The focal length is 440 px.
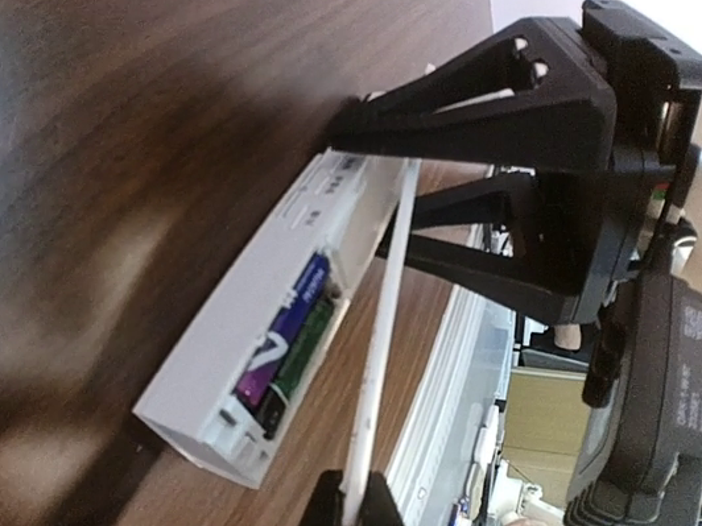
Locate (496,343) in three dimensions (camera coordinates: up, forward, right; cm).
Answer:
(-13.6, 71.7, 24.6)

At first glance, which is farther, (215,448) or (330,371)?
(330,371)

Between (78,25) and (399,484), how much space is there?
30.4cm

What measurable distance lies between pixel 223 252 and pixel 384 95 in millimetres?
70

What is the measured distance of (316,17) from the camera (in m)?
0.142

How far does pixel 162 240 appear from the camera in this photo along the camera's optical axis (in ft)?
0.307

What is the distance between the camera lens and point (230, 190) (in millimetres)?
113

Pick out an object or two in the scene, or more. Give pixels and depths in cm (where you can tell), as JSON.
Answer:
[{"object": "batteries", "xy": [289, 342], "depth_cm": 10.2}, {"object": "cover strip", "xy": [383, 327]}]

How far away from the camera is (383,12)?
195 millimetres

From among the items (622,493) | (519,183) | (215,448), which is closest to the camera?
(622,493)

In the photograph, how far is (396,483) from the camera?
0.906 ft

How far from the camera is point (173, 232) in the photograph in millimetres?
96

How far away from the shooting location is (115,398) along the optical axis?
8.3 centimetres

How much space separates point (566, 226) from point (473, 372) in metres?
0.392

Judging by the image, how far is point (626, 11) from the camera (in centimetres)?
10.3

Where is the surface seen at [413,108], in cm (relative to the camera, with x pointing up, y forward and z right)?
(4.8, 13.2, 2.0)

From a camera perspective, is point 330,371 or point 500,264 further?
point 330,371

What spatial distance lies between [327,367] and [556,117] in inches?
4.88
